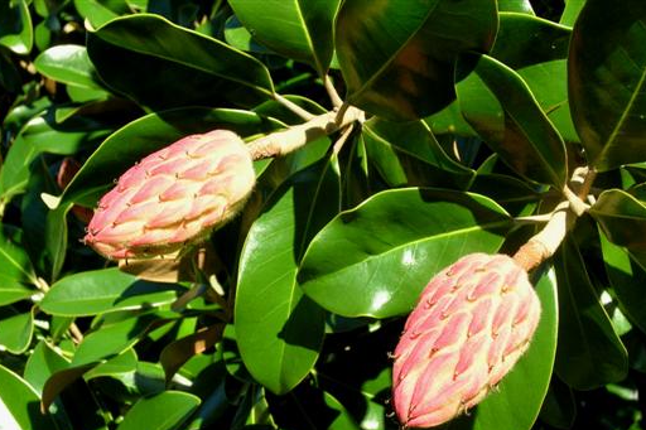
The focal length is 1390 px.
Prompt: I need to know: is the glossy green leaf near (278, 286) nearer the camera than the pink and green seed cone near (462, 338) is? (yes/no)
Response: no

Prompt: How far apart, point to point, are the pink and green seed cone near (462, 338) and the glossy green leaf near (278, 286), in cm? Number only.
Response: 17.3

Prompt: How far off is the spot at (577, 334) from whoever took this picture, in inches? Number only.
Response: 30.7

